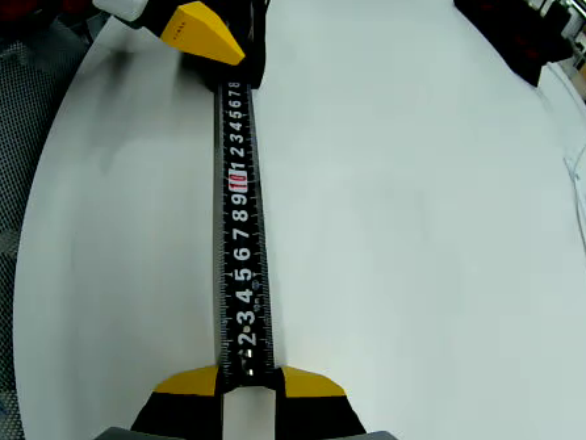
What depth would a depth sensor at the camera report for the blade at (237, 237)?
123 mm
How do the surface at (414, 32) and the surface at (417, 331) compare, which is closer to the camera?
the surface at (417, 331)
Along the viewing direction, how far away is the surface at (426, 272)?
150 mm
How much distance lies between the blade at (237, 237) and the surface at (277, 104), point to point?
104 mm
